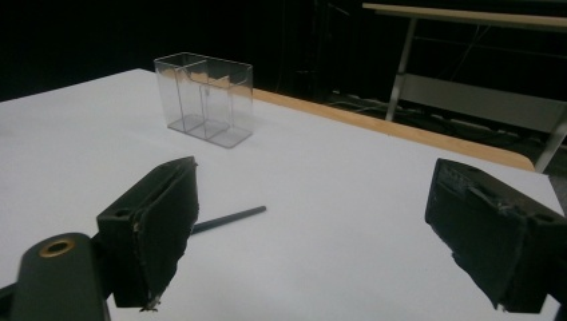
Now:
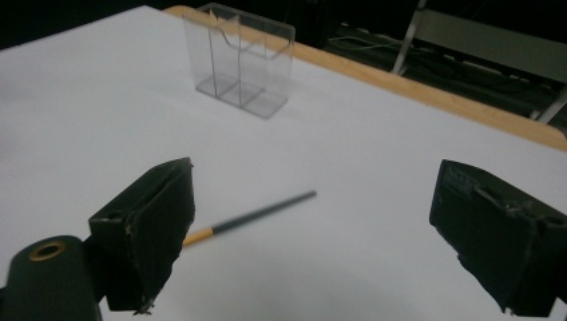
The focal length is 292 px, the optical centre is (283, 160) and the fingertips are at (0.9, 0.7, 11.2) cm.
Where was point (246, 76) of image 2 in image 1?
[212, 114]
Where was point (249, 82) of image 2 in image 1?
[216, 120]
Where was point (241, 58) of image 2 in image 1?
[206, 98]
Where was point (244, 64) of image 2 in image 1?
[209, 104]
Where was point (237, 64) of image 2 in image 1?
[202, 104]
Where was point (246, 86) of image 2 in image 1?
[213, 123]
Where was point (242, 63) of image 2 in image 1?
[208, 103]
